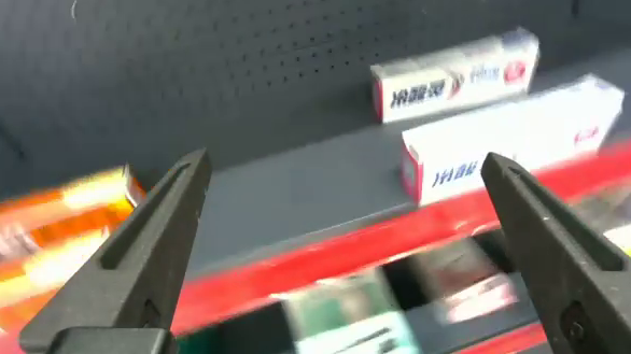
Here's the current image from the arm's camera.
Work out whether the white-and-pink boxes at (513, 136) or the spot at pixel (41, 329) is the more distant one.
The white-and-pink boxes at (513, 136).

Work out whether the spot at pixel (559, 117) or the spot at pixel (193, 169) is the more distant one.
The spot at pixel (559, 117).

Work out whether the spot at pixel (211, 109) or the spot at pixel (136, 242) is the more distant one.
The spot at pixel (211, 109).

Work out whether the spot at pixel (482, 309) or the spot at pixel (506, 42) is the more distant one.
The spot at pixel (482, 309).

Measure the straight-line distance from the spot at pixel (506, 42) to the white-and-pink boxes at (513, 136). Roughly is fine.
179mm.

